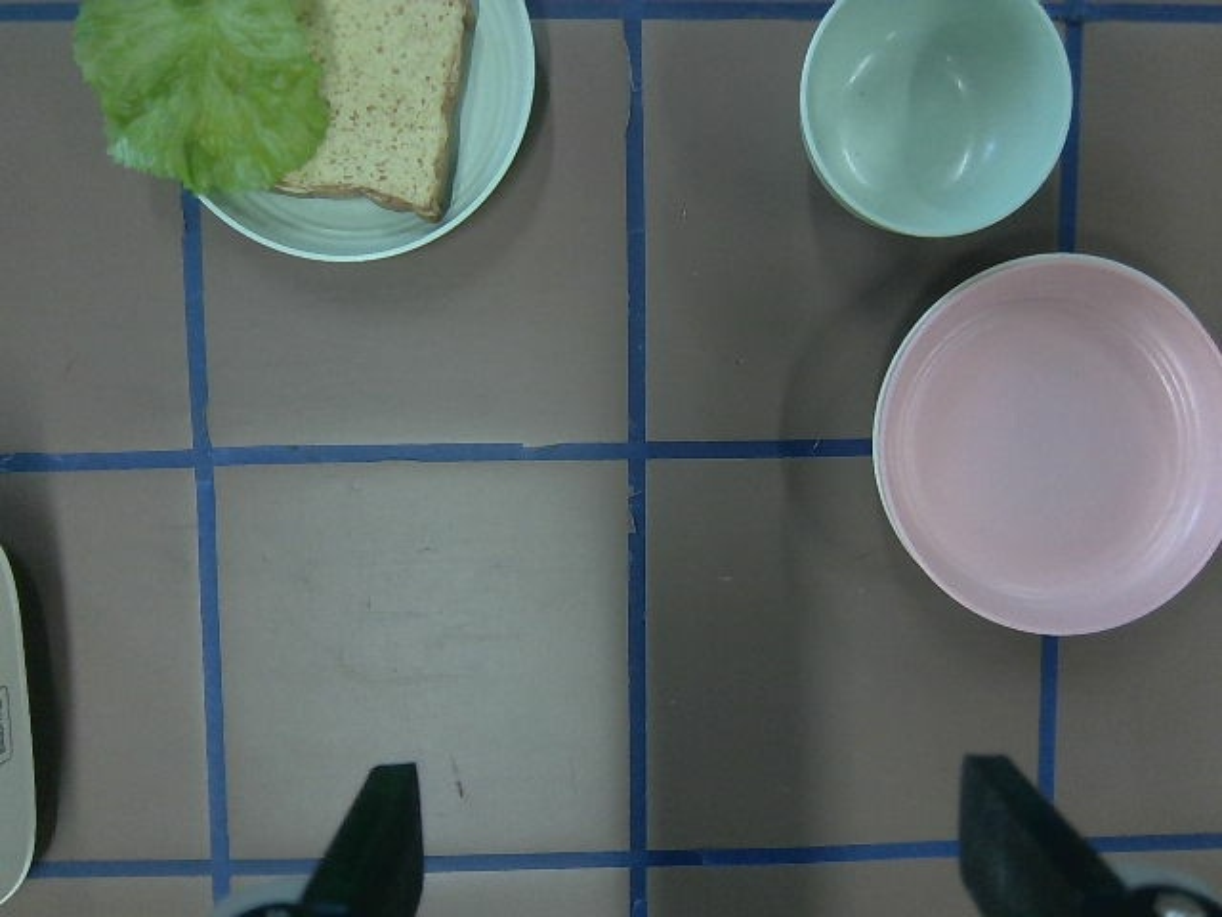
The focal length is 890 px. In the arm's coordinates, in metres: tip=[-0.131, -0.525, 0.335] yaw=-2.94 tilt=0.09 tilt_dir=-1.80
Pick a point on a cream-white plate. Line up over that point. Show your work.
Cream-white plate: pixel (308, 228)
Going straight down, the gripper lands at: (621, 542)
Error right in the image: about -0.166 m
Error up in the image: about 0.176 m
Image right, in the arm's axes = (cos(yaw), sin(yaw)) = (cos(-2.94), sin(-2.94)) = (-0.980, -0.200)
Image up, in the arm's axes = (-sin(yaw), cos(yaw)) = (0.200, -0.980)
Move = error right * image right + error up * image up = -0.166 * (-0.980, -0.200) + 0.176 * (0.200, -0.980) = (0.198, -0.139) m
Target = tip + move = (-0.131, -0.525) + (0.198, -0.139) = (0.067, -0.664) m
Length of the move = sqrt(0.198^2 + (-0.139)^2) = 0.242 m
Lined up before moving (within 0.02 m)? 0.242 >= 0.02, so no
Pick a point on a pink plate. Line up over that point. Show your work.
Pink plate: pixel (1051, 415)
Going straight down, the gripper lands at: (621, 542)
Error right in the image: about 0.245 m
Error up in the image: about 0.068 m
Image right, in the arm's axes = (cos(yaw), sin(yaw)) = (cos(-2.94), sin(-2.94)) = (-0.980, -0.200)
Image up, in the arm's axes = (-sin(yaw), cos(yaw)) = (0.200, -0.980)
Move = error right * image right + error up * image up = 0.245 * (-0.980, -0.200) + 0.068 * (0.200, -0.980) = (-0.226, -0.116) m
Target = tip + move = (-0.131, -0.525) + (-0.226, -0.116) = (-0.357, -0.641) m
Length of the move = sqrt((-0.226)^2 + (-0.116)^2) = 0.254 m
Lined up before moving (within 0.02 m)? 0.254 >= 0.02, so no
